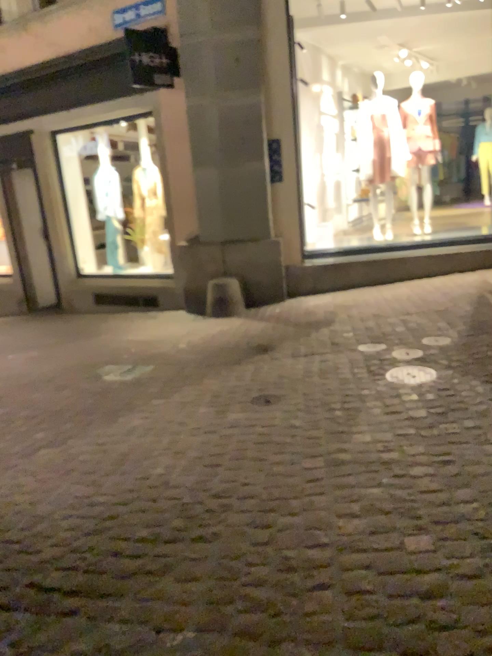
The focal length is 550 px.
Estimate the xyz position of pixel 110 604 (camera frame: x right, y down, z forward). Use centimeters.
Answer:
(-44, 92, 179)

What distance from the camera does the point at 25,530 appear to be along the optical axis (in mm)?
2297

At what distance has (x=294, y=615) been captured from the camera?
1644 millimetres

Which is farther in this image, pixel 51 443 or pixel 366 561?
pixel 51 443

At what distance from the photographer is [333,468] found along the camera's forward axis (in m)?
2.48

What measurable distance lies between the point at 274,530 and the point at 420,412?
1223mm

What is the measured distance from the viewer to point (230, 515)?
87.5 inches

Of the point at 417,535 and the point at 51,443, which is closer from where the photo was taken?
the point at 417,535

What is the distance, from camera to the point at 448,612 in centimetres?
159

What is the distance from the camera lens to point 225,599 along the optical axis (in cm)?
175

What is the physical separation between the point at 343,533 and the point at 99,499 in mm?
1114

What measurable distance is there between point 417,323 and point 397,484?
8.27ft

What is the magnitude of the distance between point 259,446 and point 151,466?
549 mm

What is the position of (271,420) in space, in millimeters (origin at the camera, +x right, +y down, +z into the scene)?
(151, 562, 3123)

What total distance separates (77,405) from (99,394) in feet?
0.68

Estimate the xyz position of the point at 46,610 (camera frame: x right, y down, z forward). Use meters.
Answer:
(-0.65, 0.95, 1.82)

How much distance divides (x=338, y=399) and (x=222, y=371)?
1.12 meters

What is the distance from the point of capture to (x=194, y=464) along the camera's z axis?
272cm

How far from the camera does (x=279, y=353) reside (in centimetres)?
435

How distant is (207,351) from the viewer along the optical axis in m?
4.74
